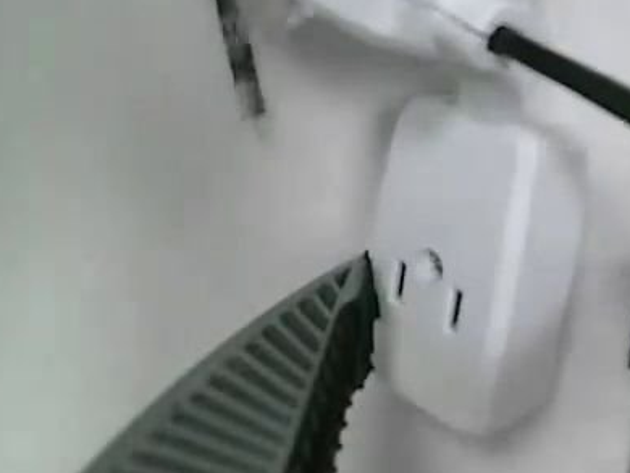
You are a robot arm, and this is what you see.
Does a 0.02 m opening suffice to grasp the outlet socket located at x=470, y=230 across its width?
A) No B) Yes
A
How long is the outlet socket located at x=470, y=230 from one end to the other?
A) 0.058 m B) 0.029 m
A
